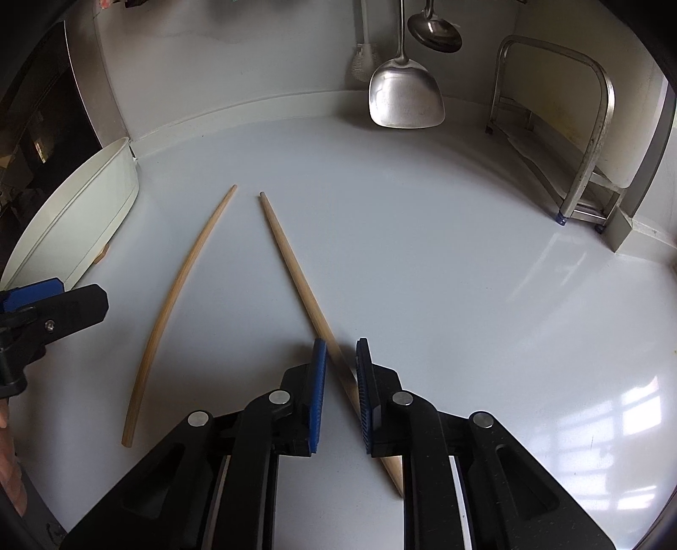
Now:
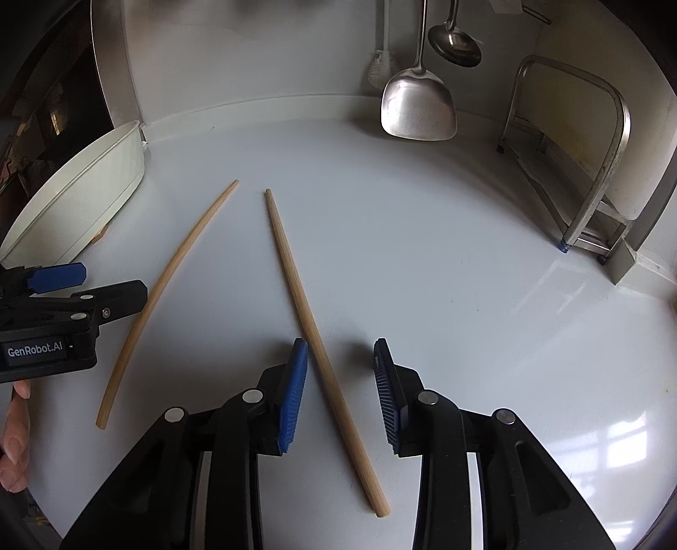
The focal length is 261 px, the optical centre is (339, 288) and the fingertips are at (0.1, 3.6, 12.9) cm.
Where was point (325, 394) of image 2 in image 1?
[345, 393]
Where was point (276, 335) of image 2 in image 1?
[290, 337]
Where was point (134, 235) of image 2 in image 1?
[137, 251]
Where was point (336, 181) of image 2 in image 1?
[332, 177]
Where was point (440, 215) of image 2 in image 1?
[438, 200]
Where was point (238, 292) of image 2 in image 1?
[248, 297]
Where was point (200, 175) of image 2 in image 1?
[196, 184]
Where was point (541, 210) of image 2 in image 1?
[536, 187]
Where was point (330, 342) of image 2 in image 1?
[343, 340]
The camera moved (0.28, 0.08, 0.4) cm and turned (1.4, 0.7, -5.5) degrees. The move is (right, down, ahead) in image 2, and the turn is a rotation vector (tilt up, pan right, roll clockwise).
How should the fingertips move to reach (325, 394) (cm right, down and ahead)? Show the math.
Same point in image 1: (345, 393)
Lens distortion: small
With the camera's turn undone = (345, 393) rotated by (-1.4, -0.7, 5.5) degrees = (331, 400)
Shift in x = 331 - 325 = 6 px, too small to triangulate
Depth by eye: about 11.6 cm
Right of the camera: about -0.7 cm
Down from the camera: about 5.0 cm
From the fingertips = (right, down, depth) - fingertips = (-0.7, 5.0, 11.6) - (0.1, 3.6, 12.9) = (-0.8, 1.4, -1.3) cm
Between the fingers? yes
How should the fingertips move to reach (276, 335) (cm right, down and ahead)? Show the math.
Same point in image 1: (290, 337)
Lens distortion: small
With the camera's turn undone = (290, 337) rotated by (-1.4, -0.7, 5.5) degrees = (282, 339)
Shift in x = 282 - 276 = 6 px, too small to triangulate
Depth by eye: about 13.5 cm
Right of the camera: about -3.4 cm
Down from the camera: about 2.5 cm
From the fingertips = (right, down, depth) - fingertips = (-3.4, 2.5, 13.5) - (0.1, 3.6, 12.9) = (-3.5, -1.1, 0.6) cm
Between the fingers? maybe
